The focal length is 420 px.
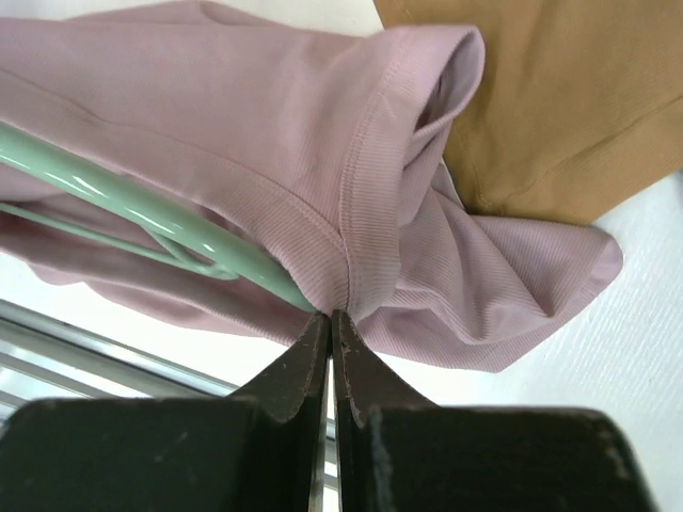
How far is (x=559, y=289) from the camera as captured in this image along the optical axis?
185 millimetres

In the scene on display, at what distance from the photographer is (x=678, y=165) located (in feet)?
0.546

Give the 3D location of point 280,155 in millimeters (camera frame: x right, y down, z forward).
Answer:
(-25, -43, 170)

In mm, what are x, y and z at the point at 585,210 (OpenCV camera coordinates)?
(112, -22, 190)

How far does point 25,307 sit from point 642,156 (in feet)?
1.203

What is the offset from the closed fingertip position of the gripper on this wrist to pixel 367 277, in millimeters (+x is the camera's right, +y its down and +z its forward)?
(13, -14, 2)

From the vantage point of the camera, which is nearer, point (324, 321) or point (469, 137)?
point (324, 321)

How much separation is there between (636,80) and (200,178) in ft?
0.551

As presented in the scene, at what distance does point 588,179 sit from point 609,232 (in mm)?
62

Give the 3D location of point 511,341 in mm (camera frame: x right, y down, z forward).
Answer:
(93, 45, 227)

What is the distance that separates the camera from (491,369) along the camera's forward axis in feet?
0.772

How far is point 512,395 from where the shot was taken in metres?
0.249

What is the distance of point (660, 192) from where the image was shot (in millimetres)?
215

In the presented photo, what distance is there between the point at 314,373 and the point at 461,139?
0.549 feet

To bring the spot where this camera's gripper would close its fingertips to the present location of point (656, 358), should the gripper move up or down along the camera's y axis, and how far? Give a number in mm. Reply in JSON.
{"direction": "down", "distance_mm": 36}

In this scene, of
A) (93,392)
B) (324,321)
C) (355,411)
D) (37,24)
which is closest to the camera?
(355,411)

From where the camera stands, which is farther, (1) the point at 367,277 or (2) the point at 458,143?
(2) the point at 458,143

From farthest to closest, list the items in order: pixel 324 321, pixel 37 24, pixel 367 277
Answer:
pixel 37 24 > pixel 367 277 > pixel 324 321

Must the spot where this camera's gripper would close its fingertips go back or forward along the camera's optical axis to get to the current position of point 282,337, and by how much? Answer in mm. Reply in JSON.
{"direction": "forward", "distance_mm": 53}

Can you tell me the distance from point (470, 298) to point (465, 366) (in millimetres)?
56

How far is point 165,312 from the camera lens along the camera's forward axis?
250mm

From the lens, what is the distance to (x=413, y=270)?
19.8 cm

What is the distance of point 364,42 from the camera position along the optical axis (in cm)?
18.5

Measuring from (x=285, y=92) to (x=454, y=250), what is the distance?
10.5 cm

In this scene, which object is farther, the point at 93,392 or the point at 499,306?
the point at 93,392

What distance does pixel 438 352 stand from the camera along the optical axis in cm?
22.8

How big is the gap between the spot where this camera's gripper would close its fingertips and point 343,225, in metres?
0.033
